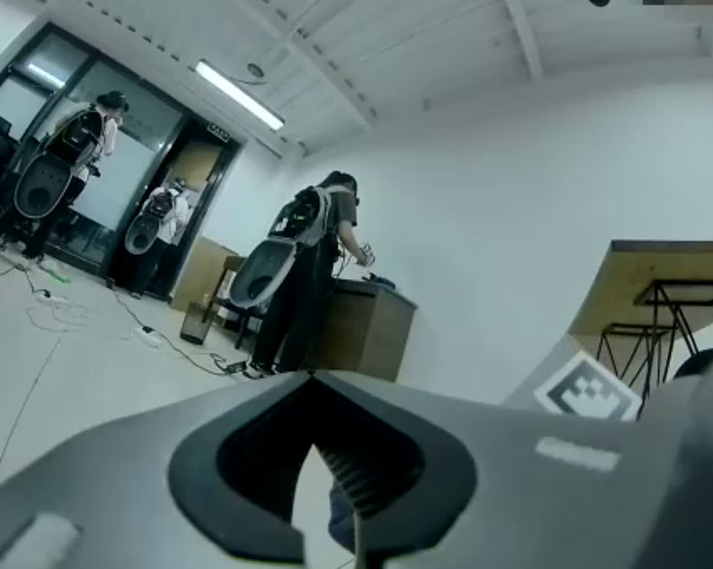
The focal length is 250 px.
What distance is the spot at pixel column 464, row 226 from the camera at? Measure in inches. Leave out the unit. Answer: 66.6
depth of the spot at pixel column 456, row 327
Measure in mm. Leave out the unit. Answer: 1528
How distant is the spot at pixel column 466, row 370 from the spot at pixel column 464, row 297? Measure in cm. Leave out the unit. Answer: 43.2
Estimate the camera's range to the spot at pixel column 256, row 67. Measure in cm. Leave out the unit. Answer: 182.1
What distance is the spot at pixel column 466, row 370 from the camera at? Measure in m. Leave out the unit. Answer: 1.411
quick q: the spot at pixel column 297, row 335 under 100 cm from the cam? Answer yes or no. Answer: no
